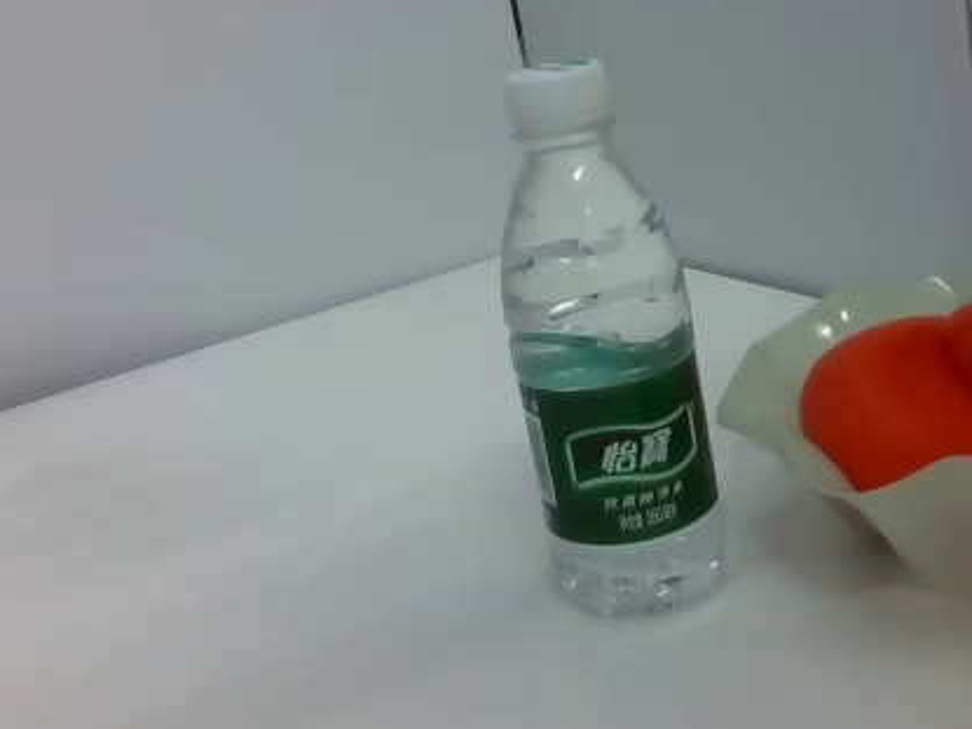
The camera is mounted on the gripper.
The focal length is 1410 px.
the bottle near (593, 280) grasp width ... 6 centimetres
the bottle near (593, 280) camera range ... 43 centimetres
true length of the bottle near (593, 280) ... 18 centimetres
